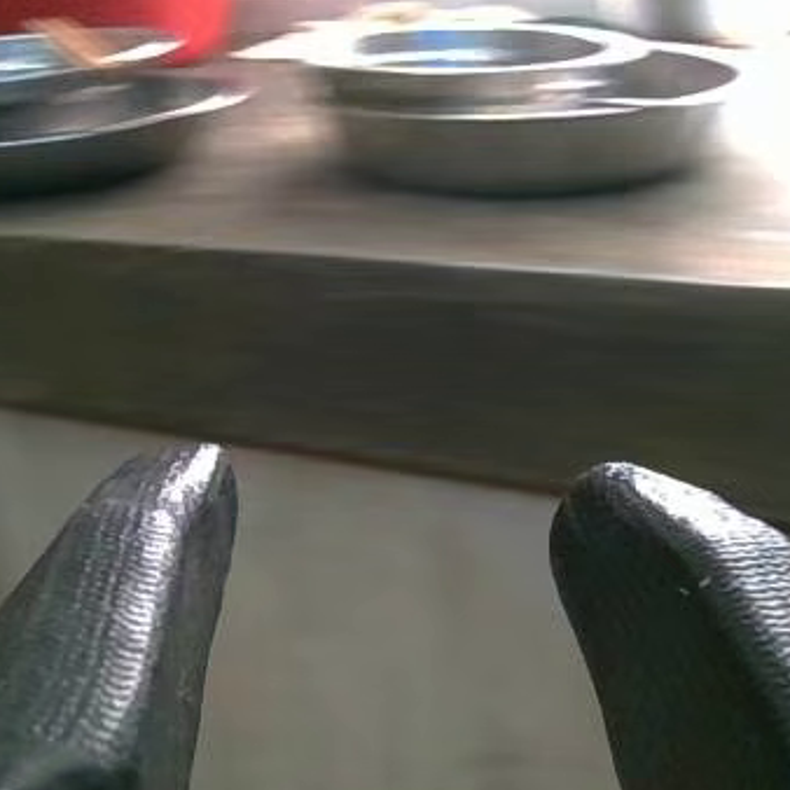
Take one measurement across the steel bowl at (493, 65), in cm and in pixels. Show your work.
Actual size ≈ 12.5 cm
Opposite edges: (307, 65), (625, 65)
Apparent size = 625 - 307 = 318 px
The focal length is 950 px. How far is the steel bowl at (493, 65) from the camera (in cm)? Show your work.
Depth = focal length · actual size / apparent size = 950 · 12.5 / 318 = 37.3 cm
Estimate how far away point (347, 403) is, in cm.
32.8
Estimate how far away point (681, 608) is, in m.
0.07
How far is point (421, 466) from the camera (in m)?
0.33
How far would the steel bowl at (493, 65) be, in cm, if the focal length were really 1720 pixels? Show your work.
Depth = focal length · actual size / apparent size = 1720 · 12.5 / 318 = 67.6 cm
